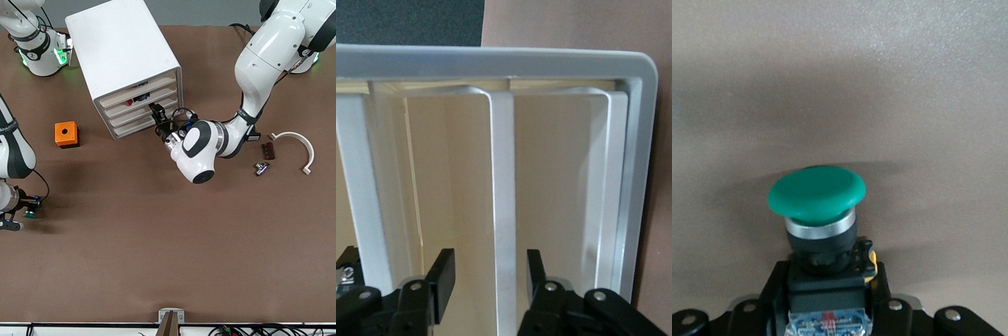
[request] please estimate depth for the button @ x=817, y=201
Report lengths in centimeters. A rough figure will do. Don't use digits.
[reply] twelve centimetres
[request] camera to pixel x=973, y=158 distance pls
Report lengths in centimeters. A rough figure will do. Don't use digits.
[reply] fourteen centimetres
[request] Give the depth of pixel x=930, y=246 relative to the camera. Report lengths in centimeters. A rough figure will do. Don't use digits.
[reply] sixteen centimetres
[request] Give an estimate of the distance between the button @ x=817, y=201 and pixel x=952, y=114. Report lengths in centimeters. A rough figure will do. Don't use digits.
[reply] seven centimetres
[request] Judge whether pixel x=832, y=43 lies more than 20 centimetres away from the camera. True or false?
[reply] false
